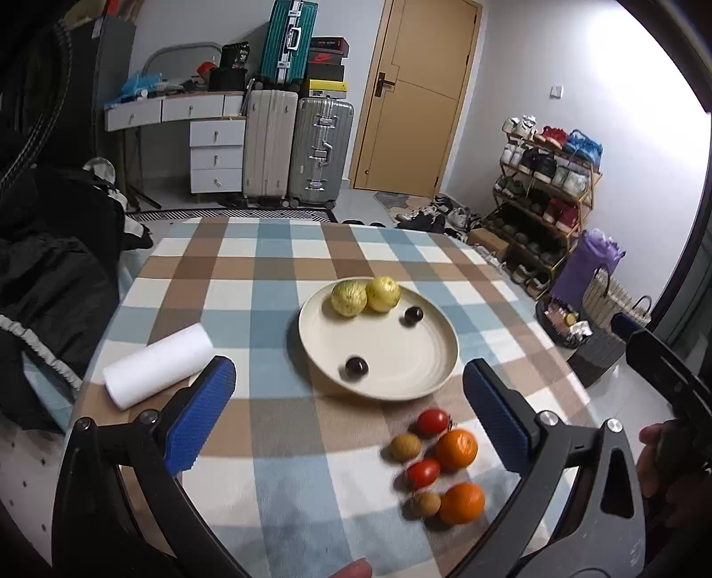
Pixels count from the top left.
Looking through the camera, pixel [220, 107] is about 123.1 cm away.
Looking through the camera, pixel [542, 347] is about 36.7 cm away.
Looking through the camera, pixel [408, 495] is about 17.9 cm away.
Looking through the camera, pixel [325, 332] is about 32.3 cm away.
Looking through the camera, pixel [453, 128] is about 211.5 cm away.
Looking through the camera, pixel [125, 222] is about 58.3 cm away.
